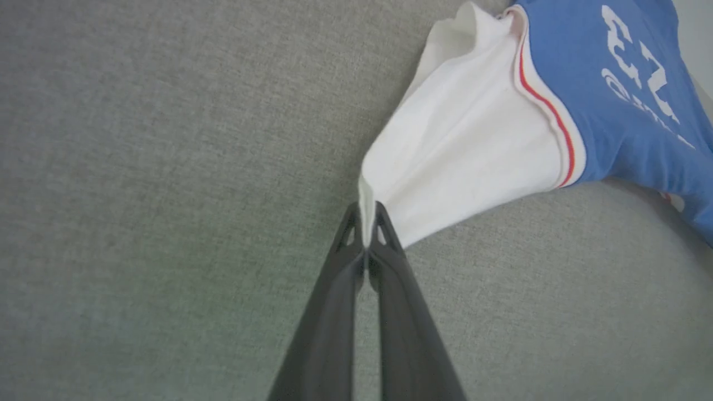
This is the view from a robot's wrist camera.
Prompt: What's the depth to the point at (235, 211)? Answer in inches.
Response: 4.2 in or so.

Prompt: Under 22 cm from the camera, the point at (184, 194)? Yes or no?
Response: yes

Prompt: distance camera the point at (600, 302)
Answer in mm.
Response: The point at (600, 302) sits about 183 mm away.

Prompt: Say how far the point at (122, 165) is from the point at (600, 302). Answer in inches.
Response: Just about 11.0 in.

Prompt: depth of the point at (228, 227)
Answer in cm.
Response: It's roughly 10.5 cm from the lens.

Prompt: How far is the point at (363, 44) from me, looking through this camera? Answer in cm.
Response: It's about 13.0 cm away.

